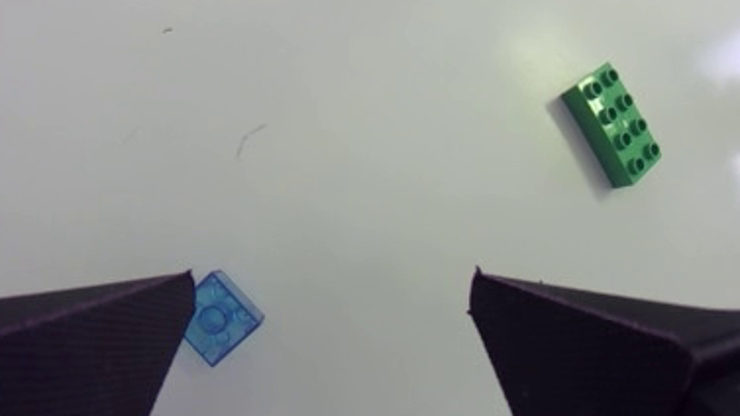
the spot at pixel (625,193) z-depth: 233 mm
the spot at pixel (487,326) or the spot at pixel (466,407) farther away: the spot at pixel (466,407)
farther of the spot at pixel (523,18) and the spot at pixel (122,256): the spot at pixel (523,18)
camera-to-spot at pixel (332,191) distance: 213 mm
distance from the spot at pixel (466,407) to the spot at pixel (487,326): 133 mm
lens-to-spot at pixel (421,338) distance: 214 mm
